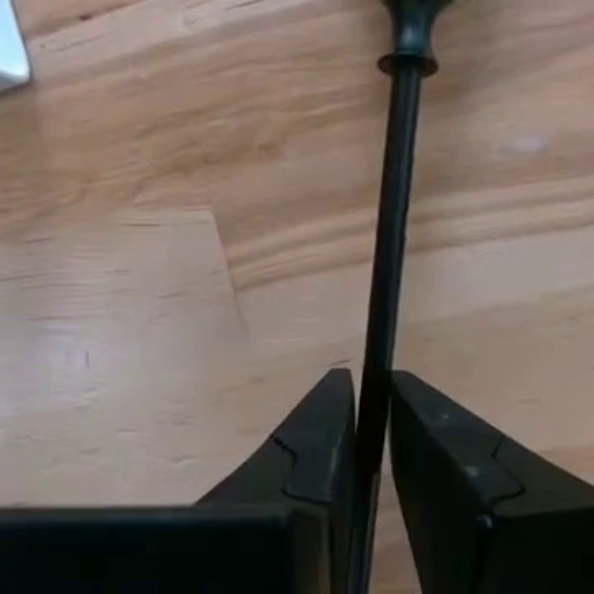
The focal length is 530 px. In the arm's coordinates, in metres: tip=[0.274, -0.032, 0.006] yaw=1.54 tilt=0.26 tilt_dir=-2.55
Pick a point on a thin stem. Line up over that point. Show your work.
Thin stem: pixel (378, 322)
Where the gripper would land: (384, 363)
Error right in the picture ≈ 0.000 m
Error up in the picture ≈ 0.014 m
Picture right, in the arm's axes = (cos(yaw), sin(yaw)) = (cos(1.54), sin(1.54)) = (0.031, 1.000)
Picture up, in the arm's axes = (-sin(yaw), cos(yaw)) = (-1.000, 0.031)
Move = error right × picture right + error up × picture up = 0.000 × (0.031, 1.000) + 0.014 × (-1.000, 0.031) = (-0.014, 0.000) m
Goal = tip + move = (0.274, -0.032) + (-0.014, 0.000) = (0.260, -0.032) m
Length of the move = √((-0.014)² + 0.000²) = 0.014 m
Lined up before the move (within 0.02 m)? 0.014 < 0.02, so yes
